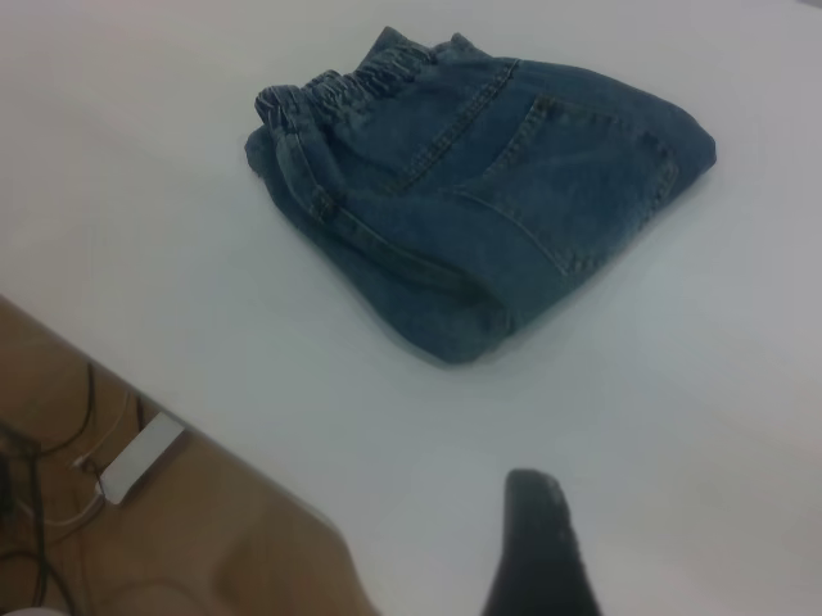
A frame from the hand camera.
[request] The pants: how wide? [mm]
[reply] About 220 millimeters.
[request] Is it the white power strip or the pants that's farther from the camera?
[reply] The white power strip.
